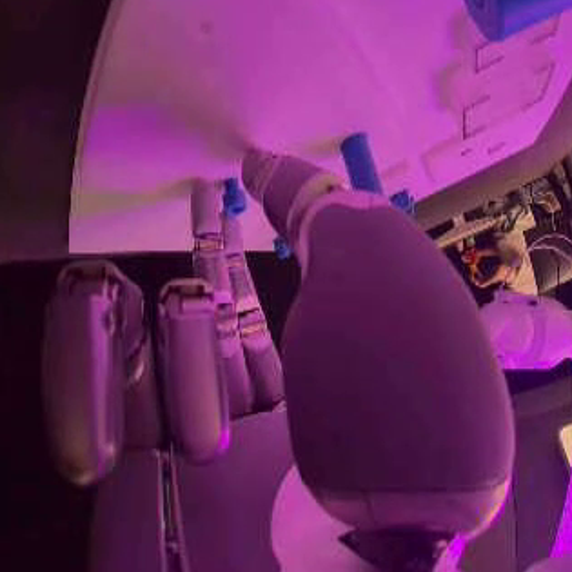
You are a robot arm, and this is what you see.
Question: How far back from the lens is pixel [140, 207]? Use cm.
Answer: 13.8 centimetres.

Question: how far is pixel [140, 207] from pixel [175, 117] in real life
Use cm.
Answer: 7.7 centimetres.

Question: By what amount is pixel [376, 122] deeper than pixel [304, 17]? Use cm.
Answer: 6.7 centimetres.

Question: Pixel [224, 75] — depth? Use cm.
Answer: 7.2 centimetres.

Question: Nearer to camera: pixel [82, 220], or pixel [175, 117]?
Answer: Pixel [175, 117].

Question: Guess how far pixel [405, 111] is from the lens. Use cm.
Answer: 12.2 centimetres.

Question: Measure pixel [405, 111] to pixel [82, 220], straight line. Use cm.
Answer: 21.0 centimetres.

